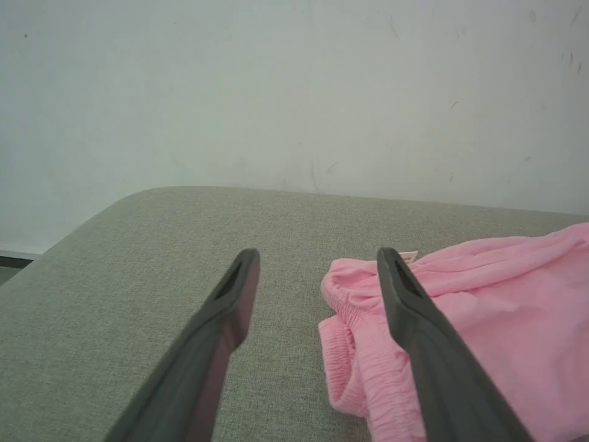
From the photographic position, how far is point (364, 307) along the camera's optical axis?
19.4cm

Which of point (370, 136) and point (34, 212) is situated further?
point (34, 212)

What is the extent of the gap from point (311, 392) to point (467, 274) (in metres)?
0.152

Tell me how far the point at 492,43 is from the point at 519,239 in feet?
1.073

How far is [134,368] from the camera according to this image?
22.5 centimetres

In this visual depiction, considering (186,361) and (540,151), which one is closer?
(186,361)

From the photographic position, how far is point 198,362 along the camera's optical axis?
6.7 cm

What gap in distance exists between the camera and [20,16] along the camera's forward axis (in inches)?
21.41

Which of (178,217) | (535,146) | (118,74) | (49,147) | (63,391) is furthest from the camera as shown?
(49,147)

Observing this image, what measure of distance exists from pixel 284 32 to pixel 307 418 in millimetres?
510

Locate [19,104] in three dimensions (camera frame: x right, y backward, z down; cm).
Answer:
(-55.5, -64.3, -23.6)

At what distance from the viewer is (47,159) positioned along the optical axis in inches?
27.82

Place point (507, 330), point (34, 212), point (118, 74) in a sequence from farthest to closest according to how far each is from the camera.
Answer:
1. point (34, 212)
2. point (118, 74)
3. point (507, 330)

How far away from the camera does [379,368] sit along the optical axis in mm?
155

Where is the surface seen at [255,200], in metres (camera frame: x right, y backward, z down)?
(-0.056, -0.442, -0.029)

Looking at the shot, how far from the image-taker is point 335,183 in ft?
1.970

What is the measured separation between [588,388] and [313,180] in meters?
0.506

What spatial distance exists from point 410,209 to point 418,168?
183 mm

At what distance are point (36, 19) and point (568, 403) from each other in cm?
85.2

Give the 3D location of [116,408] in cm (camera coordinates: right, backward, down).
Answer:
(-11.3, -20.3, 11.9)

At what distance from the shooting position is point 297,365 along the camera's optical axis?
21.2cm

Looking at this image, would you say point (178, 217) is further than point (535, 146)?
No

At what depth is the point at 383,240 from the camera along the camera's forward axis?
1.070 ft
